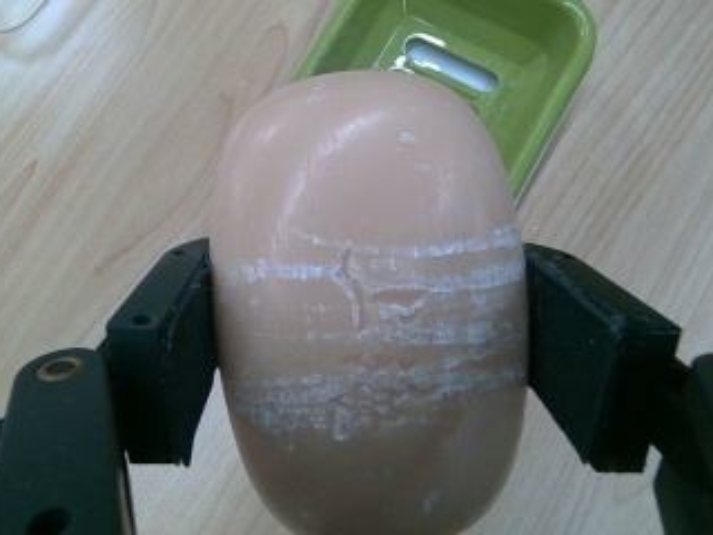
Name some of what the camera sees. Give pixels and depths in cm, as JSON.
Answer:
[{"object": "dish", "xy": [466, 56], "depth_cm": 20.7}]

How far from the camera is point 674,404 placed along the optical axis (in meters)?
0.07

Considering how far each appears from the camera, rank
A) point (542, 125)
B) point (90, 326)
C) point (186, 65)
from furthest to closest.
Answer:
1. point (186, 65)
2. point (90, 326)
3. point (542, 125)

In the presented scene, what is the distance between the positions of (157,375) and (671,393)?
0.07 metres

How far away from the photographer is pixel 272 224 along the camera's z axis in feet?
0.23

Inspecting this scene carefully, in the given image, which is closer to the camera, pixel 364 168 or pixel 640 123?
pixel 364 168

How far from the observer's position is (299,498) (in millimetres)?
76

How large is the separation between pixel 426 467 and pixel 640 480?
0.16 m

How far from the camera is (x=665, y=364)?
2.75 inches

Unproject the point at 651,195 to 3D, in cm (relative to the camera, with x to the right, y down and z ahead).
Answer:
(12.1, -3.0, 20.9)

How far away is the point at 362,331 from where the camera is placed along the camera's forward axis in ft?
0.23

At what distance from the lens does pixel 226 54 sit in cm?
22.1

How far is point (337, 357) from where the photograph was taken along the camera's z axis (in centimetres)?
7.1

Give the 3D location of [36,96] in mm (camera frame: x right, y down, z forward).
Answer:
(-154, -82, 219)

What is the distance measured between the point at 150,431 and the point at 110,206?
0.558 ft

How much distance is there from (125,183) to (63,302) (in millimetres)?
59

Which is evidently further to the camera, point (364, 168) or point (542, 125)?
point (542, 125)

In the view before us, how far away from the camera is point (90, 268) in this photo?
0.20 metres
